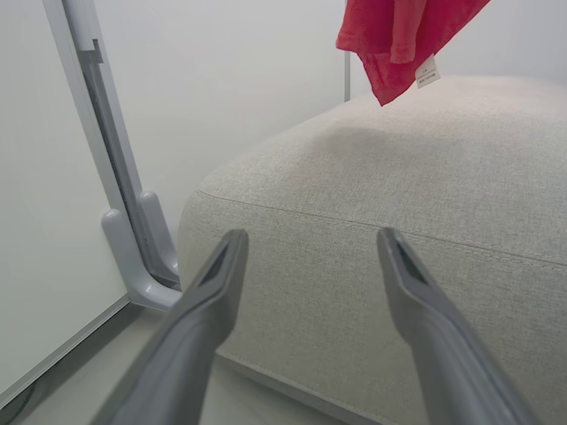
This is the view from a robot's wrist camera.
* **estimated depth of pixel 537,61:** 1025mm
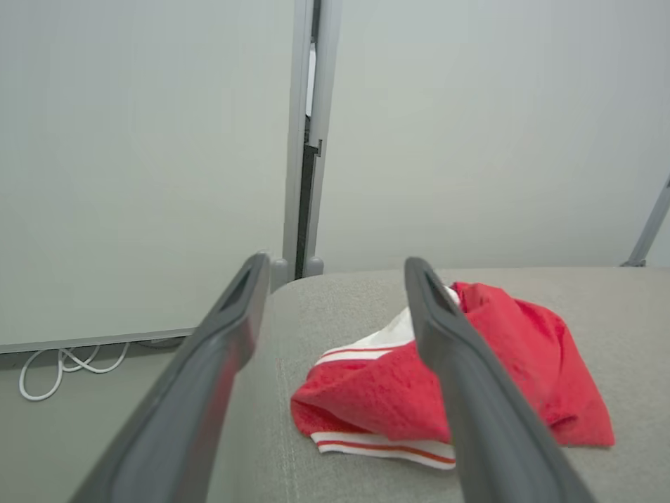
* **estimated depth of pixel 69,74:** 509mm
